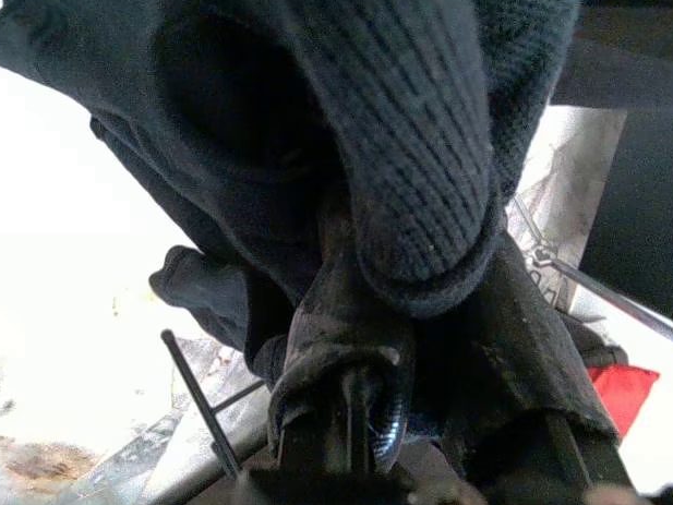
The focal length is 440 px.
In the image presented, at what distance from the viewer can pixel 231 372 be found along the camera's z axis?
1.120 metres

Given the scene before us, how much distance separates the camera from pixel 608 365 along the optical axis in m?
0.858

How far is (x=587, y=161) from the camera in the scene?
46.75 inches

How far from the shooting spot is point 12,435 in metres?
0.862

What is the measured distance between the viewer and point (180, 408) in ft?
3.665

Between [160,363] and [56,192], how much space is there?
47.4cm

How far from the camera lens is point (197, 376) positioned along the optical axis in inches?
41.31

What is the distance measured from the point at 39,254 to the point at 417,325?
83.3 centimetres

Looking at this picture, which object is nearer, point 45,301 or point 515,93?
point 515,93

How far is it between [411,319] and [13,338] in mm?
935

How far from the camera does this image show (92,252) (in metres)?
0.777

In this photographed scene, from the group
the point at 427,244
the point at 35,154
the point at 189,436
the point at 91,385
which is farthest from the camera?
the point at 189,436

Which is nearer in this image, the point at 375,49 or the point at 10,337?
the point at 375,49

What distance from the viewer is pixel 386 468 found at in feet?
0.202

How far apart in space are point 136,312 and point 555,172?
1049 mm

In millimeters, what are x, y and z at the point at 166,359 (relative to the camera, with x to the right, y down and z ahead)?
(-388, 244, 1010)

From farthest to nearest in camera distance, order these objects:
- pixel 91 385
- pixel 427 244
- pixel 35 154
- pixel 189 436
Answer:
pixel 189 436 > pixel 91 385 > pixel 35 154 > pixel 427 244

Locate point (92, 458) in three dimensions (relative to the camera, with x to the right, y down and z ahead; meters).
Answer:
(-0.556, 0.469, 1.008)

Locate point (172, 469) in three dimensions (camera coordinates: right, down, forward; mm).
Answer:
(-434, 576, 1174)

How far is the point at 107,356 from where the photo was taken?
35.90 inches

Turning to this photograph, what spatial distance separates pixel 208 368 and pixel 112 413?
0.733ft

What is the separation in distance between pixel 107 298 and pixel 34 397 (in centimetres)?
24.1

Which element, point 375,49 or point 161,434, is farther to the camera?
point 161,434
